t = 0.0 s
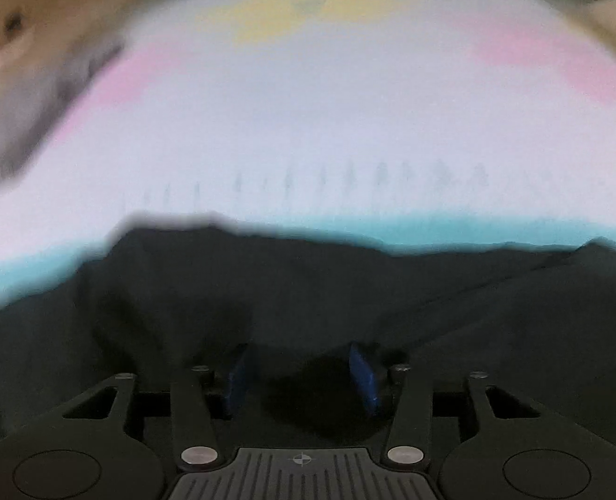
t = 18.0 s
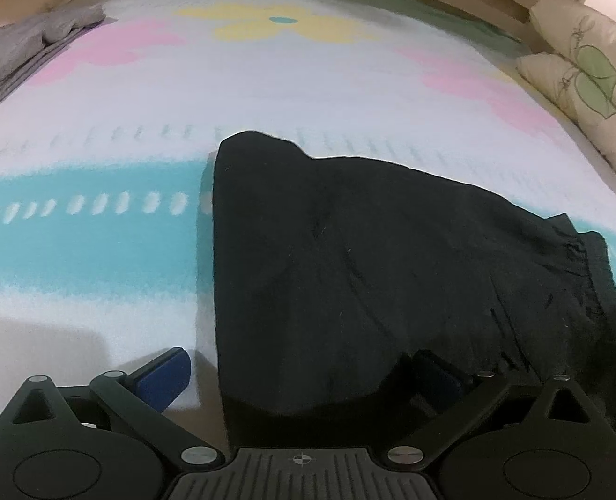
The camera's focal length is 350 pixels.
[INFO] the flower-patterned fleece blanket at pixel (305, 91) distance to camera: 327 mm.
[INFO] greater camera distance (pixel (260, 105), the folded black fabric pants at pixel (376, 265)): Pixel (260, 105).
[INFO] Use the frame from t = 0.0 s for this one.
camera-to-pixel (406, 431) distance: 66 mm.
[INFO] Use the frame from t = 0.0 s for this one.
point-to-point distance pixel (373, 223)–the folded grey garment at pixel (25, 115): 484 mm.
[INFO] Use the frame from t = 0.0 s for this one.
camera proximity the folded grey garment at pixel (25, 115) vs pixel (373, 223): Pixel (373, 223).
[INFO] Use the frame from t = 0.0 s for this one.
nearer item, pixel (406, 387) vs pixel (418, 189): Pixel (406, 387).
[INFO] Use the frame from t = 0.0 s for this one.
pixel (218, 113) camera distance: 295 mm.
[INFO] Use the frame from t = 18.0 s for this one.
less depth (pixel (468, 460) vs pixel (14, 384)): Pixel (468, 460).
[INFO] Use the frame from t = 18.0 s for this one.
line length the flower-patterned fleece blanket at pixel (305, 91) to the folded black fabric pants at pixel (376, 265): 232 mm.
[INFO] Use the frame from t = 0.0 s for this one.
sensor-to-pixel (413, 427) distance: 68 mm.
